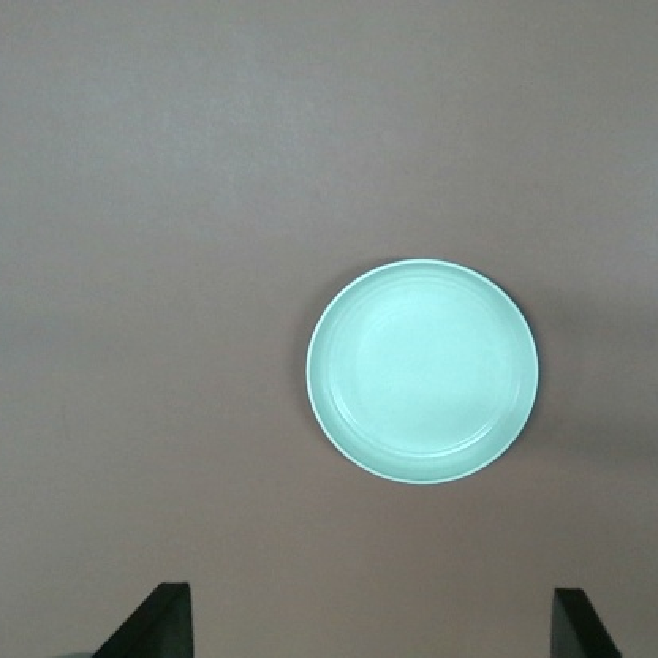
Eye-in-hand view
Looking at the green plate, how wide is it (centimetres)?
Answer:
19.9 centimetres
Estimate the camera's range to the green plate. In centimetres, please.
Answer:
54.6 centimetres
